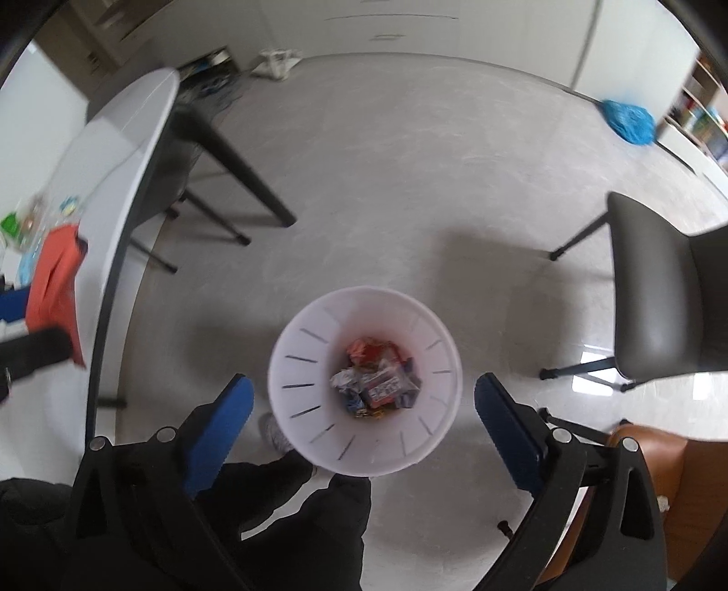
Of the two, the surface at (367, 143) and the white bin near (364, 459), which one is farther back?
Looks like the surface at (367, 143).
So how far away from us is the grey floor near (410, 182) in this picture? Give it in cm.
Maybe 100.5 cm.
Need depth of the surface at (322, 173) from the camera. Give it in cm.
It's roughly 108.0 cm from the lens.
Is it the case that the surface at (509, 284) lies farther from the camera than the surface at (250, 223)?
no
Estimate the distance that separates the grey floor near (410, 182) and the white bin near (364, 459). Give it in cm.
Estimated: 95.8 cm.
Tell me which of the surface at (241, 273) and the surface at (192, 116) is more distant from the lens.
That's the surface at (241, 273).
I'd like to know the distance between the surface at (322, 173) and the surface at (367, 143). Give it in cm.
approx 24.5 cm
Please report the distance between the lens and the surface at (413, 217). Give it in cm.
I'd estimate 96.2 cm.
